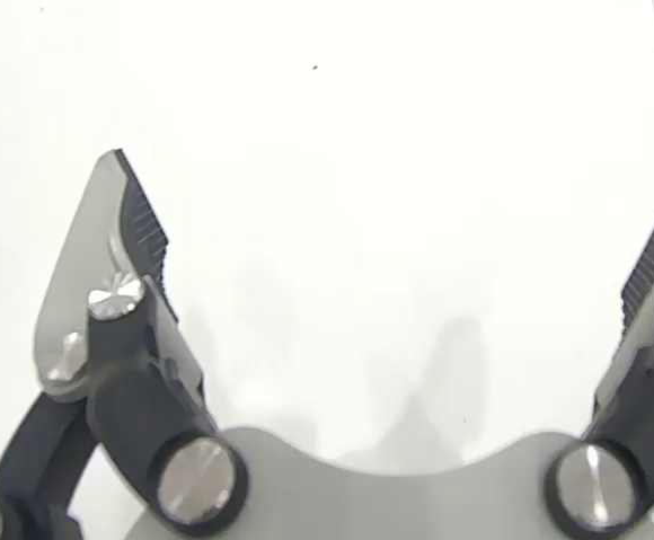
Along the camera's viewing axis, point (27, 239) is 264 millimetres out.
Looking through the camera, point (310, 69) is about 312 millimetres away.
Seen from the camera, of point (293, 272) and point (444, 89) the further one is point (444, 89).
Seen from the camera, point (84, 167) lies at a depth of 280 millimetres.
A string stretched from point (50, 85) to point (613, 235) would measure 320 millimetres.
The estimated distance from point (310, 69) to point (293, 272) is 128 millimetres.
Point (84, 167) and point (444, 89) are 206 millimetres apart.
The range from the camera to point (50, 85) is 298 millimetres.
